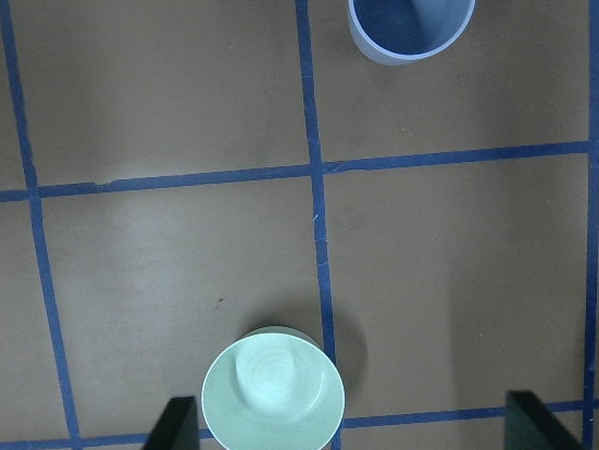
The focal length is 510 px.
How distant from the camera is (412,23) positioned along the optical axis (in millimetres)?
408

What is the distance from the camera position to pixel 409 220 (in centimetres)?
43.7

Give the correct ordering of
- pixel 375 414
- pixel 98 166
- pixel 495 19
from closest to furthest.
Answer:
pixel 495 19, pixel 98 166, pixel 375 414

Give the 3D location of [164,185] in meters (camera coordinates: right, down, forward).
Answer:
(-0.116, -0.034, 0.437)

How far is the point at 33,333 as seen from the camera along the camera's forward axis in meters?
0.465

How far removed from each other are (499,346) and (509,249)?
0.090 meters

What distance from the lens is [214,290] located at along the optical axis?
1.486ft

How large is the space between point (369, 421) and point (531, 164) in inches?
10.77

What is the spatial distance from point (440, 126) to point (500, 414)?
0.895 feet

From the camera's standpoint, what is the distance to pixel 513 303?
1.470ft

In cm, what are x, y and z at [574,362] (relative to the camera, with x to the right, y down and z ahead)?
(25.2, 12.6, 45.6)

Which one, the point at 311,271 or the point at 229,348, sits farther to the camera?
the point at 311,271

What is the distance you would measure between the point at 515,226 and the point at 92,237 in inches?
14.53

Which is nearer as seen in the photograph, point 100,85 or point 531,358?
point 100,85

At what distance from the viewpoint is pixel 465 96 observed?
41.8cm

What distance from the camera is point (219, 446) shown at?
1.576 ft

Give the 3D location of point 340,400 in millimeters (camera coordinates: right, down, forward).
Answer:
(35, 147, 423)

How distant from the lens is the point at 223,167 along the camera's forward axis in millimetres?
433

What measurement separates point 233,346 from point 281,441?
109 millimetres

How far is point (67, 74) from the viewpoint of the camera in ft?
1.387

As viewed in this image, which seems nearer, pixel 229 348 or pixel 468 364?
pixel 229 348

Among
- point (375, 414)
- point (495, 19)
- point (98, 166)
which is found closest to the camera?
point (495, 19)

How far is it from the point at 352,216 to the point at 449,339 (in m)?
0.144
